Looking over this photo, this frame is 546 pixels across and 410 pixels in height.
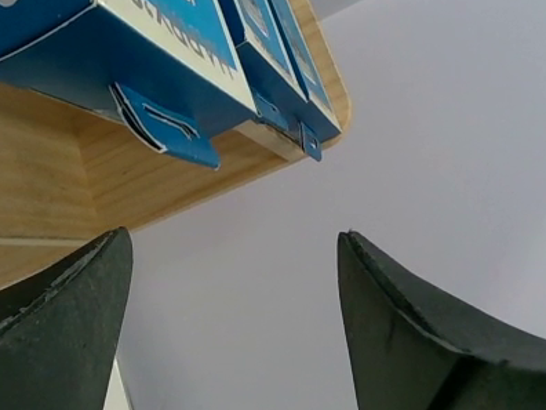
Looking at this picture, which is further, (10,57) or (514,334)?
(10,57)

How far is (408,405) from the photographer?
86 mm

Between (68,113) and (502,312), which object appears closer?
(68,113)

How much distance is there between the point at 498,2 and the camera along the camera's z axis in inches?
29.12

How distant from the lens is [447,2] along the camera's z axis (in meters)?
0.760

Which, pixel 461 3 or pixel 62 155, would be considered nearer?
pixel 62 155

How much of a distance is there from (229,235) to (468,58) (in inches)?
16.83

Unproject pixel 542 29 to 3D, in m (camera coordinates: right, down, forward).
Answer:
(0.360, -0.234, 0.720)

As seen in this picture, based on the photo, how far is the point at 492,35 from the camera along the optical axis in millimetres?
739

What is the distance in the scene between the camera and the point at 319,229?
2.607ft

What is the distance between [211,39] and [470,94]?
0.633 metres

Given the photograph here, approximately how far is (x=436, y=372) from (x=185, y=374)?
0.819 m

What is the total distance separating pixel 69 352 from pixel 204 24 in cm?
12.9

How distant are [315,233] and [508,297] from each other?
0.267m

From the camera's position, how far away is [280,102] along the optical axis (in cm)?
32.9

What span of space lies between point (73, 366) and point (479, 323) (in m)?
0.072

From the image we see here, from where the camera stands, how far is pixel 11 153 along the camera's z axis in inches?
17.50

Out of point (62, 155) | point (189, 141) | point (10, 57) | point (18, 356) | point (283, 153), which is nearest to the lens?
point (18, 356)

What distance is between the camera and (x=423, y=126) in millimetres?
759

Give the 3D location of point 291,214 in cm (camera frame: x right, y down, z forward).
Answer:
(2.7, 1.4, 80.9)

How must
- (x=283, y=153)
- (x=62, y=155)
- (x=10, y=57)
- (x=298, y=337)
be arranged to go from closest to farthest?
(x=10, y=57), (x=283, y=153), (x=62, y=155), (x=298, y=337)

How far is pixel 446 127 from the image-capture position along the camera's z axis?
75.0cm

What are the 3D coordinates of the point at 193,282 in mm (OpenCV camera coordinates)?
(-124, 119, 849)
